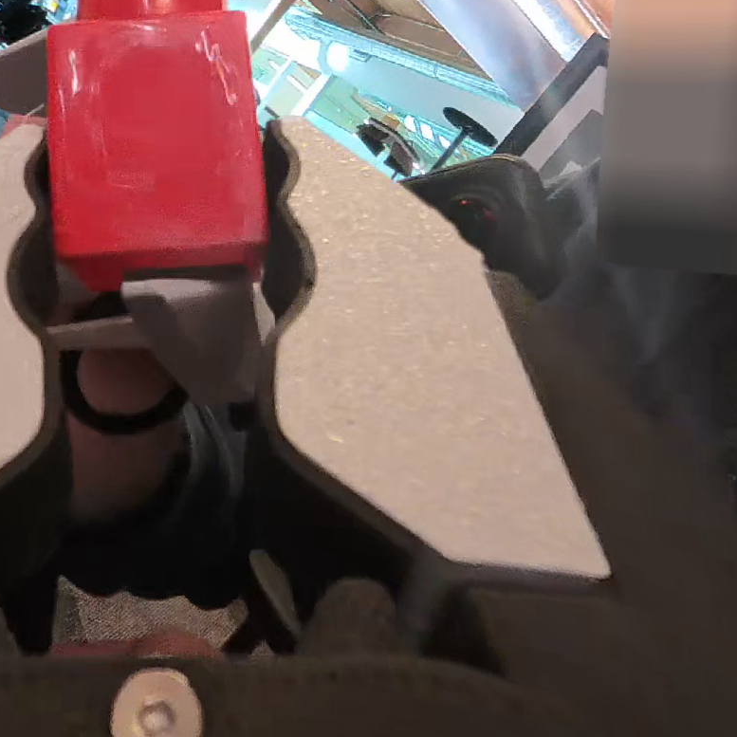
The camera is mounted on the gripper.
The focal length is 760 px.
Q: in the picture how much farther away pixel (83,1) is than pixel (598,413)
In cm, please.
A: 2.6 centimeters
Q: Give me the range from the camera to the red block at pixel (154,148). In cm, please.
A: 10.6 centimeters
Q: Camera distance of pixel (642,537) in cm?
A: 7.7 centimeters
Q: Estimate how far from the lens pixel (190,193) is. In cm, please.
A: 10.7 centimeters
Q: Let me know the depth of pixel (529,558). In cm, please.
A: 7.3 centimeters
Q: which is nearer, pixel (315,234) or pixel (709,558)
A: Pixel (709,558)
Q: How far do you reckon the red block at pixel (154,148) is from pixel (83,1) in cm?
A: 3.3 centimeters
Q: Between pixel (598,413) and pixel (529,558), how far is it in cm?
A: 1.9 centimeters
